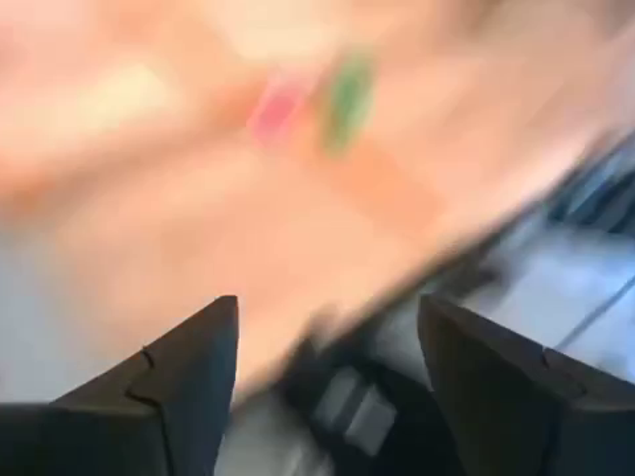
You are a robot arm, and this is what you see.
Q1. Tell me if the surface at (402, 175) is nearer to the camera than 200 millimeters.
A1. no

Q2. What's the as-the-crow-flies distance from the surface at (246, 307) to the surface at (402, 175), in mm?
A2. About 160 millimeters.

Q3. Distance of the surface at (422, 377) from the lens, in mm?
A3. Roughly 381 millimeters.

Q4. How far from the camera would you say the surface at (246, 307) is, in mm?
A4. The surface at (246, 307) sits about 287 millimeters away.

Q5. Can you see whether the surface at (229, 390) or the surface at (449, 87) is farther from the camera?
A5. Looks like the surface at (449, 87).

